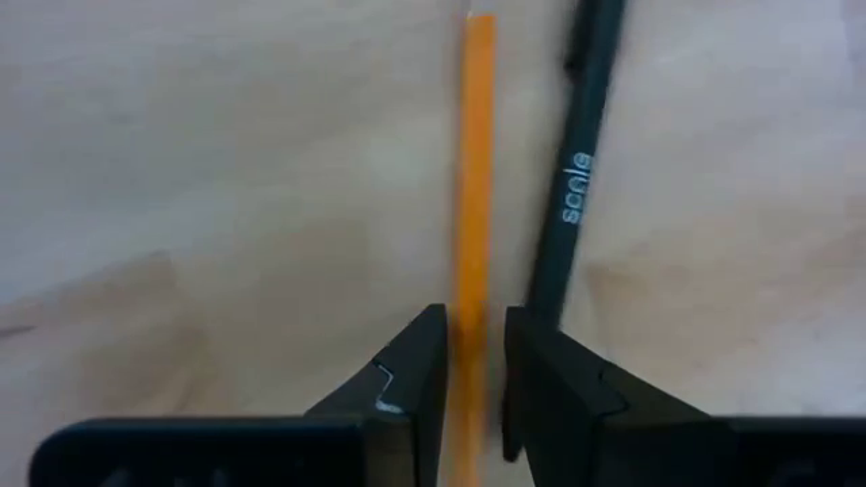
the black pen at <575, 176> left or right of hand: right
gap fingertips the orange pencil at <472, 176>: 0.04 m
wrist-cam vertical offset from the tool axis to the black pen at <575, 176>: 0.03 m up
